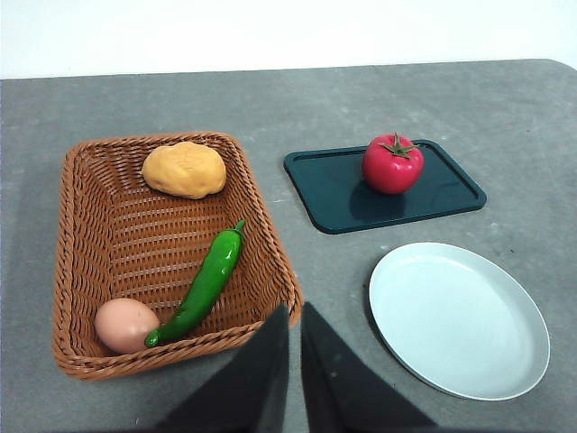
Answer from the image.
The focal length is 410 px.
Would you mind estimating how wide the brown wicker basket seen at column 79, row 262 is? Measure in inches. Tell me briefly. Around 7.8 in, I'd say.
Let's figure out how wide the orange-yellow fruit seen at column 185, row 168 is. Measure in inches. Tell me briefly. Approximately 2.5 in.
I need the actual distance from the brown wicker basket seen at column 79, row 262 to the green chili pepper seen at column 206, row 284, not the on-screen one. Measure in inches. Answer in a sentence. That's roughly 4.5 in.
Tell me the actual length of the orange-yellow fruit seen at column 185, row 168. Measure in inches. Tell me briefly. Best guess, 3.6 in.
